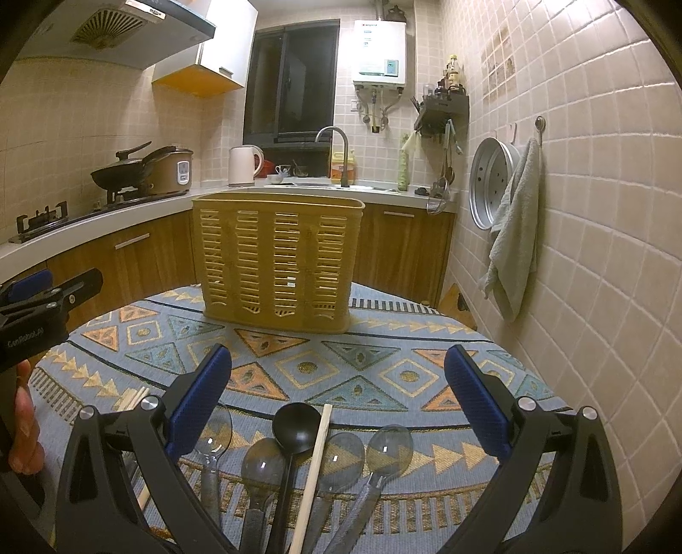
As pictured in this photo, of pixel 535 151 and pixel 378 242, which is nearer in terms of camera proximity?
pixel 535 151

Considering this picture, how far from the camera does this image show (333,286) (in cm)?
28.2

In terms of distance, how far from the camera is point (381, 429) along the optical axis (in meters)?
0.184

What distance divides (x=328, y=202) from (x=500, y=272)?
0.406 meters

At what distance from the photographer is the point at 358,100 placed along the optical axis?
1.482m

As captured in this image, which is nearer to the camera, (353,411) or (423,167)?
(353,411)

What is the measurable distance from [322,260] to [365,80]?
164.3cm

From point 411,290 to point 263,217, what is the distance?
117.0 cm

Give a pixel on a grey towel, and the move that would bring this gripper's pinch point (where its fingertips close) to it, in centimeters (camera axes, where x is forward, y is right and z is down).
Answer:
[513,238], offset (32.8, 35.9, -11.9)

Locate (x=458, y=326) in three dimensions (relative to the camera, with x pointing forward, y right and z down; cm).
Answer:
(33.6, 16.4, 6.8)

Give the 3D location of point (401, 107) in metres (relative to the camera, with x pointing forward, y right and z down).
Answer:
(1.459, 0.406, -1.146)

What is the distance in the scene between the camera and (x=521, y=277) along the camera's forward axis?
46.7 centimetres

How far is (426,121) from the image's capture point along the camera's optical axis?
42.44 inches

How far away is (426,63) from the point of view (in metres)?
1.185

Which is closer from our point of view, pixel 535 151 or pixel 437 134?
pixel 535 151

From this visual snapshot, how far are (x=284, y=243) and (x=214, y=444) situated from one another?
19.5cm

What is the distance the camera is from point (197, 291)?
35.6 centimetres

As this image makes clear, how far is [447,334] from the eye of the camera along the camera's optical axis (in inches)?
12.43
